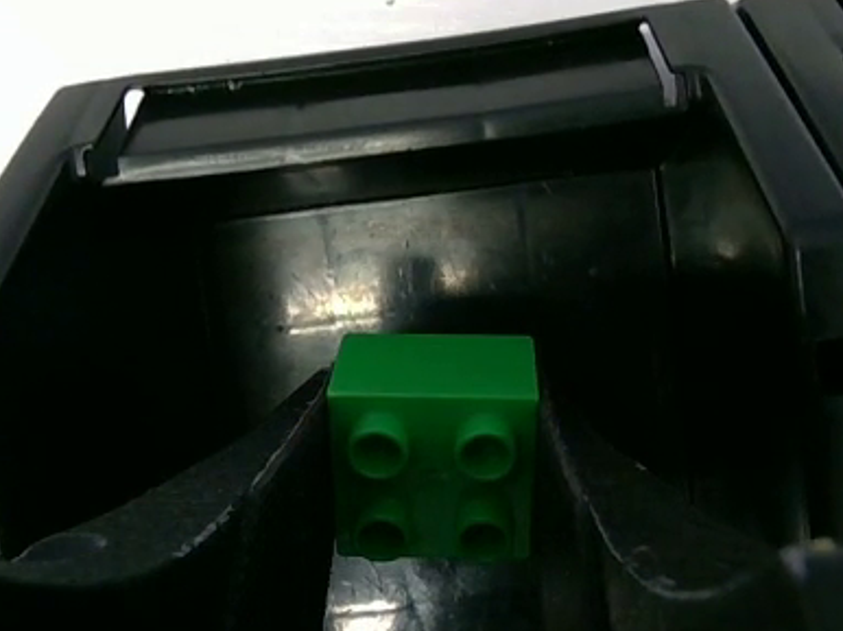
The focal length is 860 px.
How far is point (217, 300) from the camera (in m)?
0.180
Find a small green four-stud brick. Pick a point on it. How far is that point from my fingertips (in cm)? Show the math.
Where the fingertips would meet: pixel (437, 384), depth ≈ 14.9 cm
Small green four-stud brick: pixel (433, 446), depth ≈ 13.1 cm
Ahead = object depth - fingertip depth = 13.1 - 14.9 = -1.8 cm
Right of the fingertips ≈ 0.0 cm
Down from the fingertips ≈ 0.7 cm
Distance = √(ahead² + right² + down²) = √((-1.8)² + 0.0² + 0.7²) = 1.9 cm
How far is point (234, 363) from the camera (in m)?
0.181
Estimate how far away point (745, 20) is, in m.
0.139
